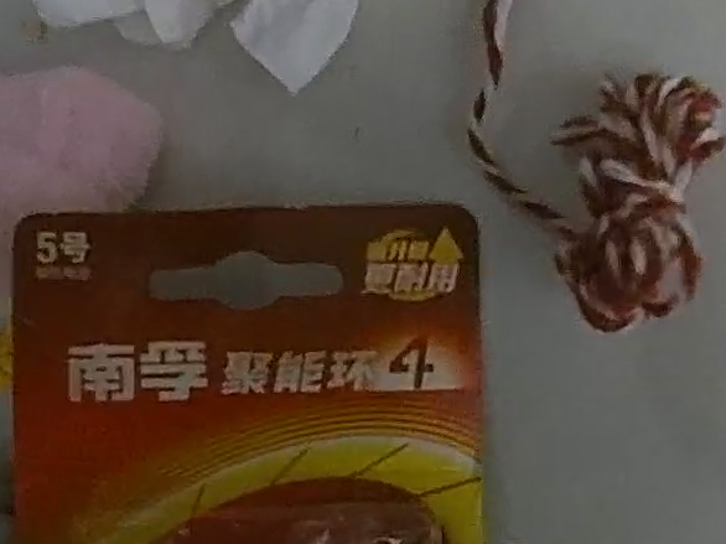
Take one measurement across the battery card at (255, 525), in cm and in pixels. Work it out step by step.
Actual size ≈ 8.2 cm
Edge pixels: (12, 530), (485, 521)
Size in pixels = √((485 - 12)² + (530 - 521)²) = 473 px
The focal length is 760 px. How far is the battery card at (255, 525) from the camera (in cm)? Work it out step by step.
Depth = focal length × actual size / size in pixels = 760 × 8.2 / 473 = 13.2 cm
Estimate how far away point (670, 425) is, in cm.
11.4
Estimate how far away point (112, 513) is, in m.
0.12
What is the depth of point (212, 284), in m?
0.13
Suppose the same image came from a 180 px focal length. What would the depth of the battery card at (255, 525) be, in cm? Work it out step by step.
Depth = focal length × actual size / size in pixels = 180 × 8.2 / 473 = 3.1 cm
